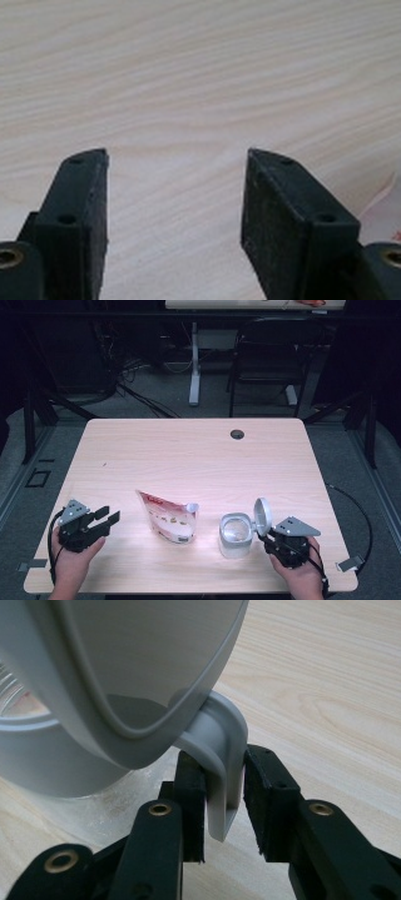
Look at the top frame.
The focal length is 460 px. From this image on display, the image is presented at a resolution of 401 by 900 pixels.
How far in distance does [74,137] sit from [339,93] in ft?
0.56

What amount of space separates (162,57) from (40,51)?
2.96 inches

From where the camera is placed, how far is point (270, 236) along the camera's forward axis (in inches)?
3.79

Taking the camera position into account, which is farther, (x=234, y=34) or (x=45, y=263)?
(x=234, y=34)

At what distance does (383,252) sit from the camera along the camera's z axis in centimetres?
7.7

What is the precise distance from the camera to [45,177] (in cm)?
20.8

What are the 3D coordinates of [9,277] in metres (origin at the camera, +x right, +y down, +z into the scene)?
(-0.029, 0.019, 0.065)

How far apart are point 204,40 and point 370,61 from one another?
0.389 ft

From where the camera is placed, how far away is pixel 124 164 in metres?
0.23

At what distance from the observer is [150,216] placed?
206mm

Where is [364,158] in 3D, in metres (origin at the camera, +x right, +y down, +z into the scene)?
(0.090, 0.005, 0.267)

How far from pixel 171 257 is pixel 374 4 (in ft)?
1.01

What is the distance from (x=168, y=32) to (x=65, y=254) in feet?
0.84

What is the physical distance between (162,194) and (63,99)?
0.267 ft

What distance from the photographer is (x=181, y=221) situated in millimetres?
208

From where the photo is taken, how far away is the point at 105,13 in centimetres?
31.5

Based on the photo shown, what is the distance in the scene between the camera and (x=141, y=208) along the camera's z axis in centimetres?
20.8

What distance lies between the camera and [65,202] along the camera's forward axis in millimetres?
83

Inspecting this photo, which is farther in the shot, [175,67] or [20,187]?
[175,67]

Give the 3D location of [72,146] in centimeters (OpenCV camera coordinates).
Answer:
(-6.5, -0.2, 22.6)

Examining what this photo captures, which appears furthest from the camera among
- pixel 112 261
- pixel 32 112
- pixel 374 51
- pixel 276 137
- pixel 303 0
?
pixel 303 0

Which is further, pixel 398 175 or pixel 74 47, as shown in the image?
pixel 74 47

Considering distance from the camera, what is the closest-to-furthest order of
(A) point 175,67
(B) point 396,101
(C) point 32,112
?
(C) point 32,112 → (A) point 175,67 → (B) point 396,101
